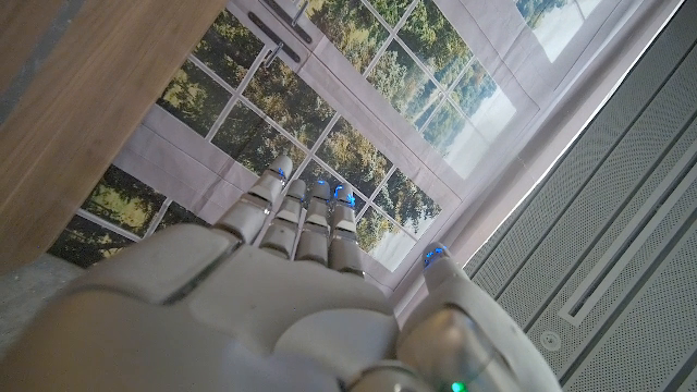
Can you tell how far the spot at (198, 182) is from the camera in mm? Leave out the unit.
551
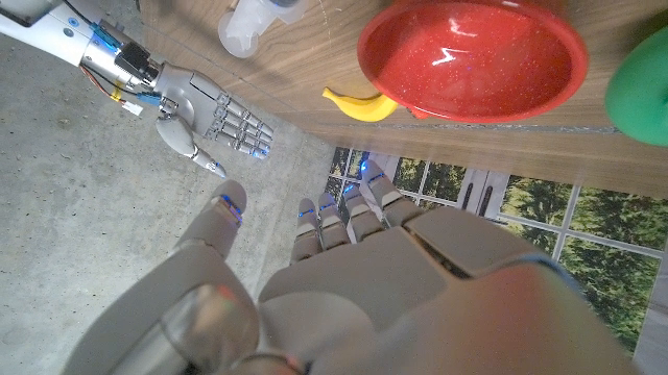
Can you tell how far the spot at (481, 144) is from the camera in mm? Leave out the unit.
441
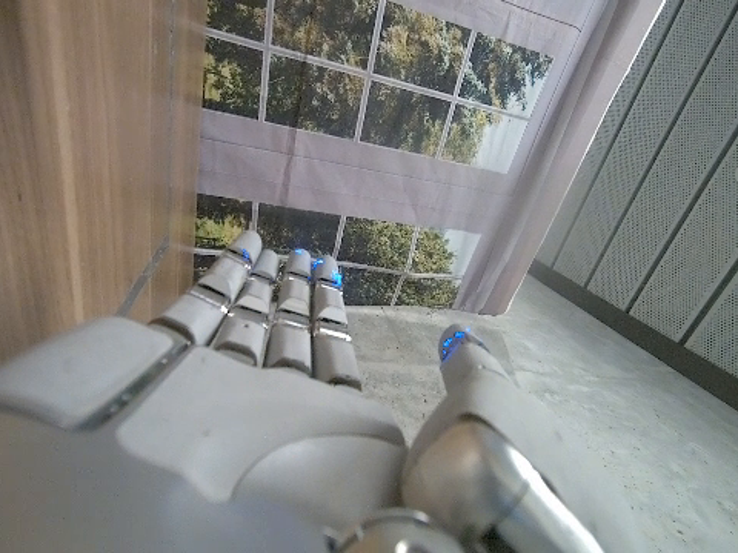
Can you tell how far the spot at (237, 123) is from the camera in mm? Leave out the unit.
655
